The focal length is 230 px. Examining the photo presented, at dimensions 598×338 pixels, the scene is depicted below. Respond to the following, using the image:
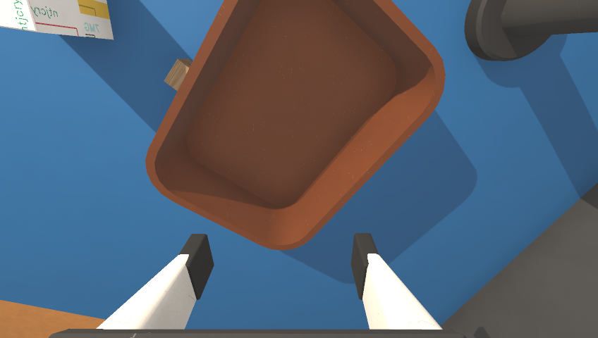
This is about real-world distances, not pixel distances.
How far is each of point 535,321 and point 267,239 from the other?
0.433 meters

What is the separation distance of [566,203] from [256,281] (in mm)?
508

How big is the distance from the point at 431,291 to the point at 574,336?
17.3cm

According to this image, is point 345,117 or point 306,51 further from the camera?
point 345,117

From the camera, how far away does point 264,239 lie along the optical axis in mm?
263

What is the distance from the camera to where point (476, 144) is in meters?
0.308

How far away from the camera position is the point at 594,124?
0.303 m

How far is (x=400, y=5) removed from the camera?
237 millimetres

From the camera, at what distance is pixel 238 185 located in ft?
1.030

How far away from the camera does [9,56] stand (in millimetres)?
241

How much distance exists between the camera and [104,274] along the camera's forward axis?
0.379 metres

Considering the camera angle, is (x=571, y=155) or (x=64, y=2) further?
(x=571, y=155)

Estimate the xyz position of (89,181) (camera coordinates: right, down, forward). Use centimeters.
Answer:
(-27.6, 1.6, 30.6)

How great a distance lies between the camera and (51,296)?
0.396 meters

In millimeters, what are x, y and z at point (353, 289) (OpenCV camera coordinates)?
(99, 220, 423)

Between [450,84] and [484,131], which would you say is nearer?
[450,84]

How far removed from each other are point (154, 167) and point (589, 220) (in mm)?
575

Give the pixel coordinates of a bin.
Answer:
(293, 113)
